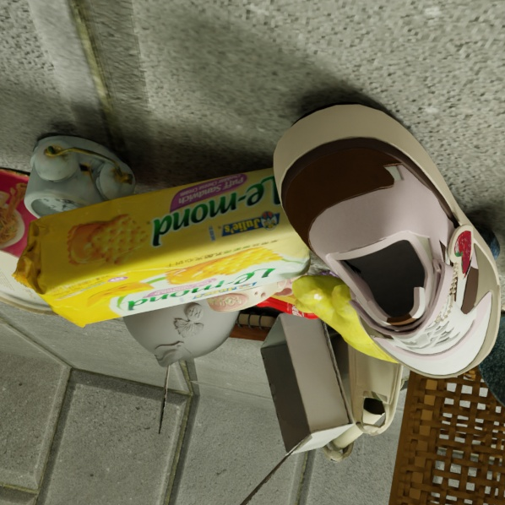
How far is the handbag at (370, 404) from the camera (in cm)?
107.2
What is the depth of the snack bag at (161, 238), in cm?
62.9
